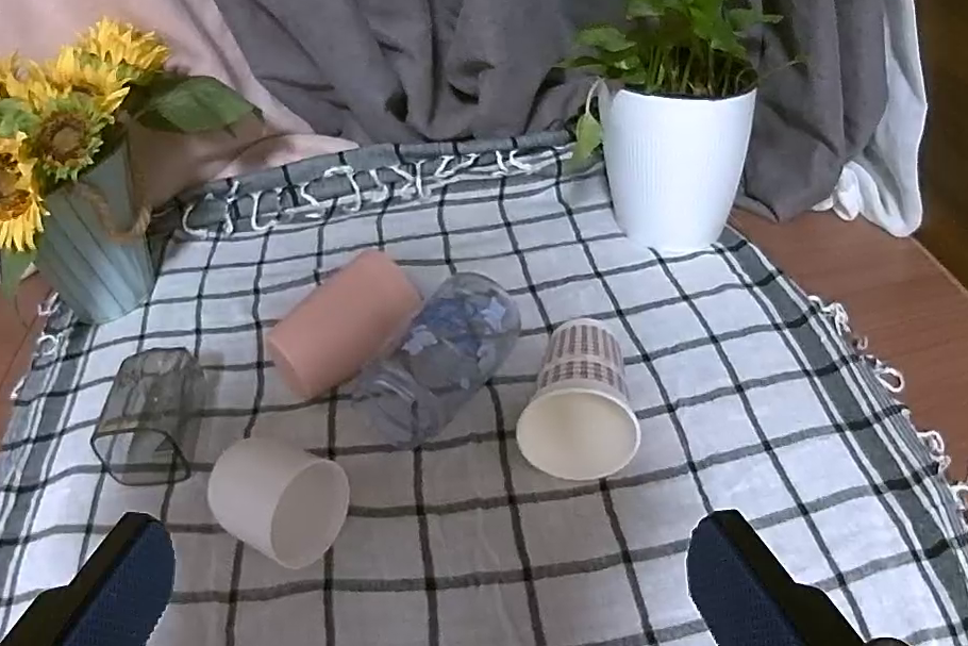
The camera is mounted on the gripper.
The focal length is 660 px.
Does the white cup located at (279, 498) stretch wider than 16 cm? Answer: no
Looking at the paper cup located at (580, 400), how wide is it? Answer: 6.6 cm
If you measured from the camera, would the sunflower pot located at (95, 251) or the pink cup located at (343, 320) be closer? Answer: the pink cup
From the camera's point of view, which is nearer: the white plant pot located at (676, 177) or the checked cloth located at (473, 624)? Answer: the checked cloth
Please estimate how far the sunflower pot located at (95, 251) lies from the checked cloth located at (473, 624). Answer: 46.0 cm
